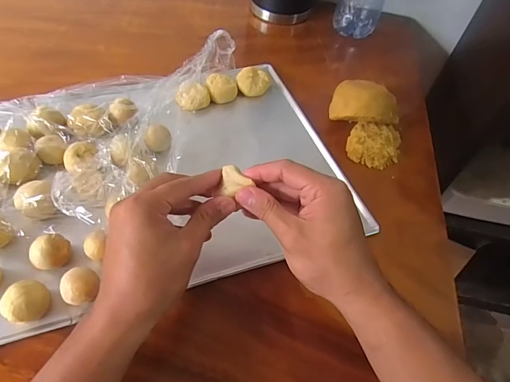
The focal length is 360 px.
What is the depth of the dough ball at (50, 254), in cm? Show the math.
Endpoints: (28, 251), (72, 251)
Actual size ≈ 4.3 cm
Apparent size = 72 - 28 = 44 px
Depth = focal length · actual size / apparent size = 360 · 4.3 / 44 = 35.2 cm
